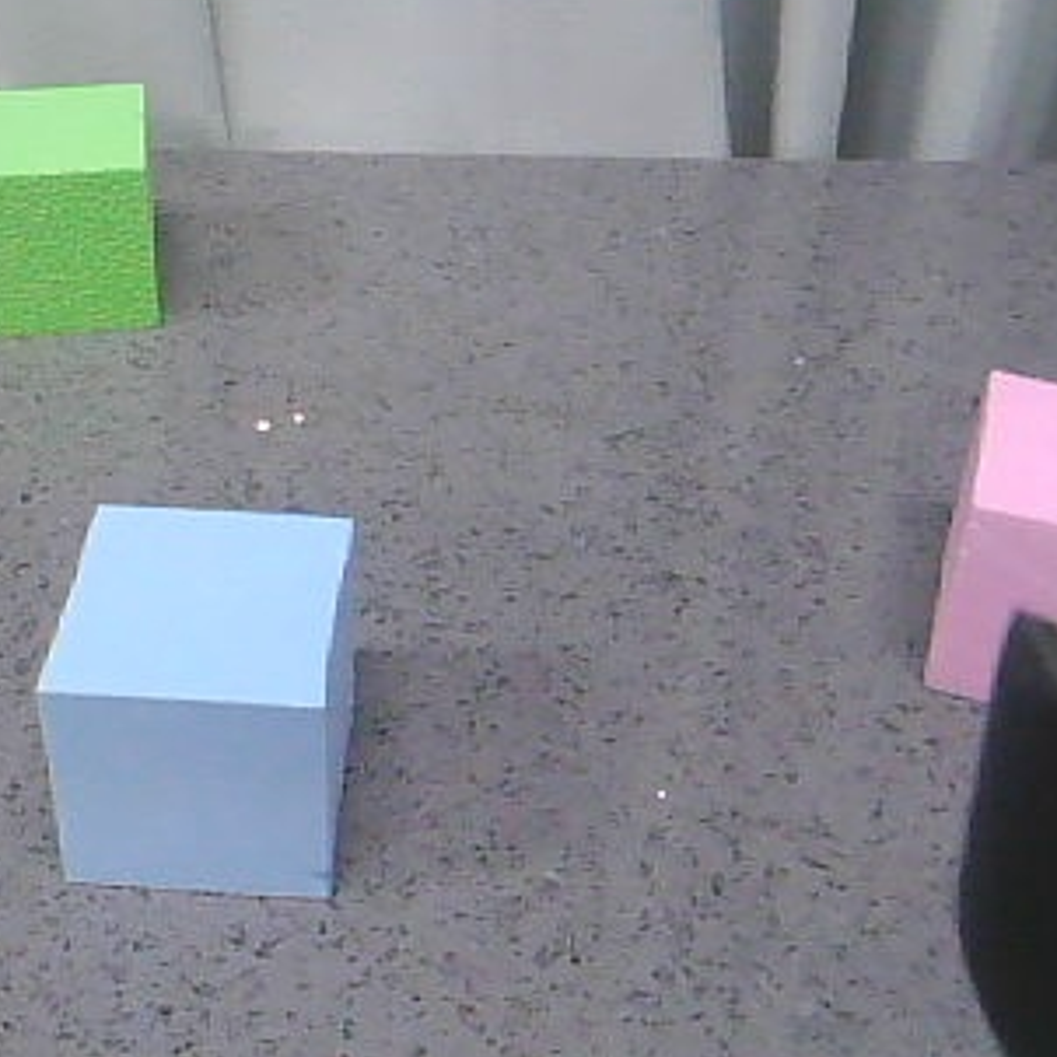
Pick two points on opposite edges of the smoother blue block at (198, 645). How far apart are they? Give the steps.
Real size: about 8.3 cm
Edges: (185, 886), (206, 512)
Size in the image = sqrt((206 - 185)^2 + (886 - 512)^2) = 375 px
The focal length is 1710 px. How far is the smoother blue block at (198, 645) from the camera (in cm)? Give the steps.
Depth = focal length * real size / size in the image = 1710 * 8.3 / 375 = 37.8 cm
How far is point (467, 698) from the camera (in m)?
0.43
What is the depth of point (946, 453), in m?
0.51
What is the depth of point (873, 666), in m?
0.44
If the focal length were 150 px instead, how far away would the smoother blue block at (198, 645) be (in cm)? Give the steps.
Depth = focal length * real size / size in the image = 150 * 8.3 / 375 = 3.3 cm
